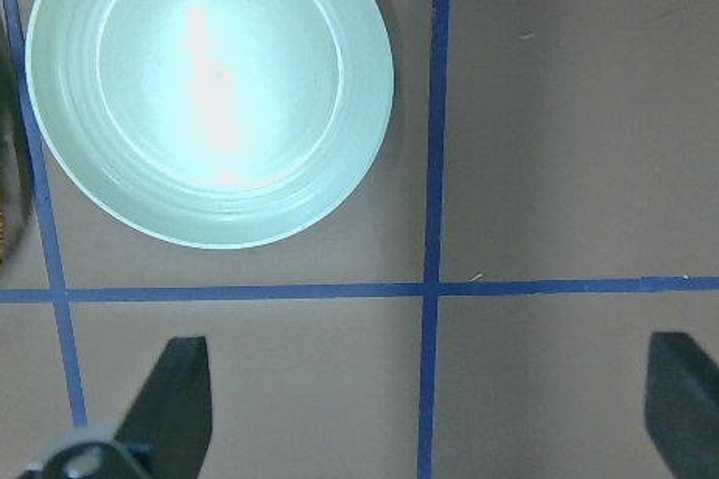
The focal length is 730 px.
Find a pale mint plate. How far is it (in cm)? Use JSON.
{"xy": [212, 66], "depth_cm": 41.1}
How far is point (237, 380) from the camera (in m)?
0.49
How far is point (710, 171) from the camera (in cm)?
45.0
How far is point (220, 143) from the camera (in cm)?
42.5
